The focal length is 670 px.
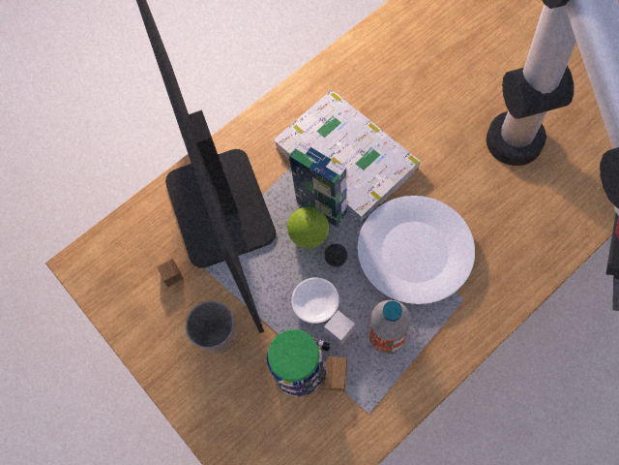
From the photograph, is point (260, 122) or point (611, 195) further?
point (260, 122)

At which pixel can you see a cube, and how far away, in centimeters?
(339, 327), 114.8 centimeters

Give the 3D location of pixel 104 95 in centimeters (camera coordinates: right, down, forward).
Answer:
(-68.1, -45.6, 222.0)

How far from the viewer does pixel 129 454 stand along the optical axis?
175.9 centimetres

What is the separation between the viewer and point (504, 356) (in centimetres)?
180.8

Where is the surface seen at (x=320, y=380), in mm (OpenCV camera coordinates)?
(19, 249, 1124)

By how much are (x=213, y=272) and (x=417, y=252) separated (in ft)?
1.249

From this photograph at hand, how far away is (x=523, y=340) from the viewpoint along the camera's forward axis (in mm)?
1822

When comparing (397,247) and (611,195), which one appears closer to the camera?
(611,195)

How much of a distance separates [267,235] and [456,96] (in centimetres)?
49.0

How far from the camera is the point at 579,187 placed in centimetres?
127.3

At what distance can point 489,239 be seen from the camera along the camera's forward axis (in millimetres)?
1240

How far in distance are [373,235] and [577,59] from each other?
590 millimetres

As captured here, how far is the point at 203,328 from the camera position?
1.183 meters

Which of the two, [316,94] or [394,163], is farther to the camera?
[316,94]

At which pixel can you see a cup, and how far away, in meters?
(211, 326), 1.199 meters

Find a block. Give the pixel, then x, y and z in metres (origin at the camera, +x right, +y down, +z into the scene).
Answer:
(336, 374), at (0.045, 0.240, 1.128)

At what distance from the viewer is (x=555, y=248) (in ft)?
4.024

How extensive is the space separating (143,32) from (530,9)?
1.385m

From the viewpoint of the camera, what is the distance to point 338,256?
1198 mm
